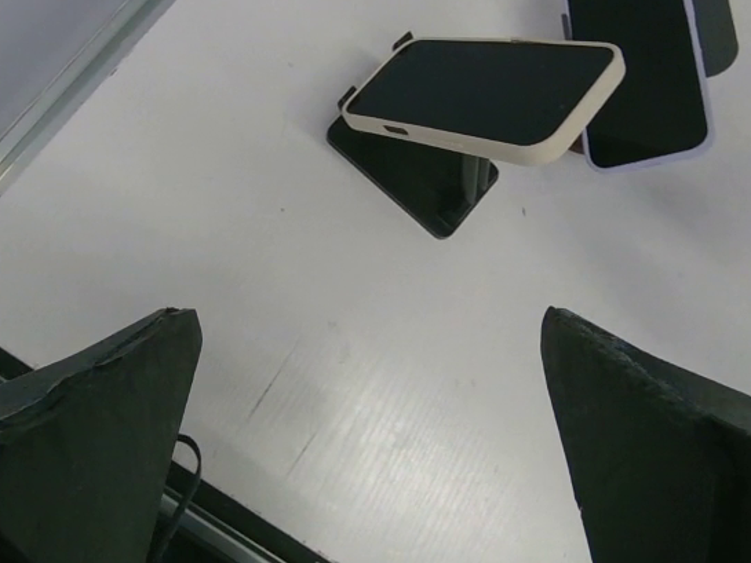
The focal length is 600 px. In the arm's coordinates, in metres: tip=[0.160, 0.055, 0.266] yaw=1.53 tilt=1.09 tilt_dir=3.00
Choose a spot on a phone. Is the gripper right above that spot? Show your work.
Phone: at (496, 99)
Going straight down, the gripper lands at: (297, 352)
Offset right in the image: about 0.081 m
Offset up in the image: about 0.117 m
Image right, in the arm's axes = (cos(yaw), sin(yaw)) = (cos(1.53), sin(1.53)) = (0.041, 0.999)
Image up, in the arm's axes = (-sin(yaw), cos(yaw)) = (-0.999, 0.041)
Move = offset right * image right + offset up * image up = 0.081 * (0.041, 0.999) + 0.117 * (-0.999, 0.041) = (-0.114, 0.086) m
Goal = tip + move = (0.160, 0.055) + (-0.114, 0.086) = (0.046, 0.141) m
Length of the move = sqrt((-0.114)^2 + 0.086^2) = 0.143 m
Lined up (within 0.02 m)? 0.143 >= 0.02, so no
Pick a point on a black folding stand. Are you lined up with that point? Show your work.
Black folding stand: at (436, 179)
Going straight down, the gripper lands at: (297, 352)
Offset right in the image: about 0.091 m
Offset up in the image: about 0.120 m
Image right, in the arm's axes = (cos(yaw), sin(yaw)) = (cos(1.53), sin(1.53)) = (0.041, 0.999)
Image up, in the arm's axes = (-sin(yaw), cos(yaw)) = (-0.999, 0.041)
Move = offset right * image right + offset up * image up = 0.091 * (0.041, 0.999) + 0.120 * (-0.999, 0.041) = (-0.116, 0.096) m
Goal = tip + move = (0.160, 0.055) + (-0.116, 0.096) = (0.044, 0.151) m
Length of the move = sqrt((-0.116)^2 + 0.096^2) = 0.151 m
Lined up (within 0.02 m)? 0.151 >= 0.02, so no
